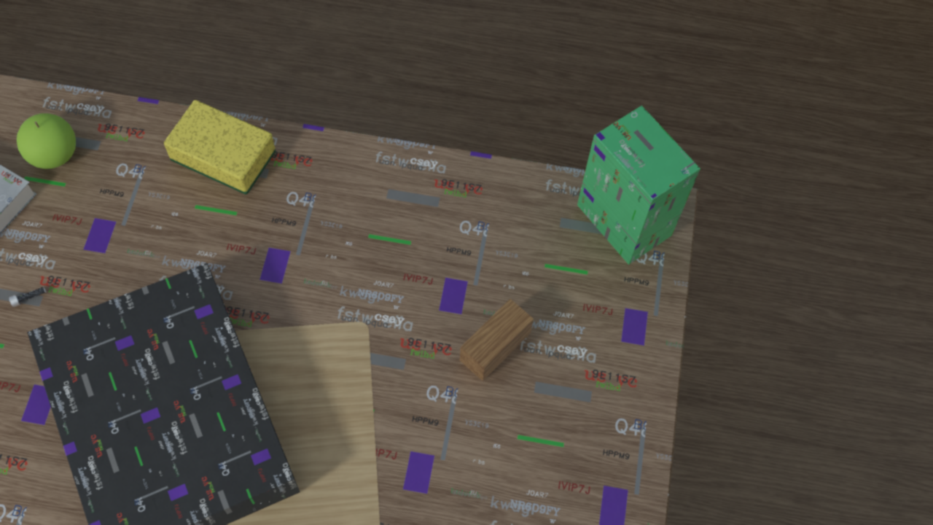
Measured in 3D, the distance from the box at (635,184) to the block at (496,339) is 8.7 in.
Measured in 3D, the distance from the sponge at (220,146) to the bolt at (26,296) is 10.7 in.
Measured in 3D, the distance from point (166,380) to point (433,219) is 13.9 in.
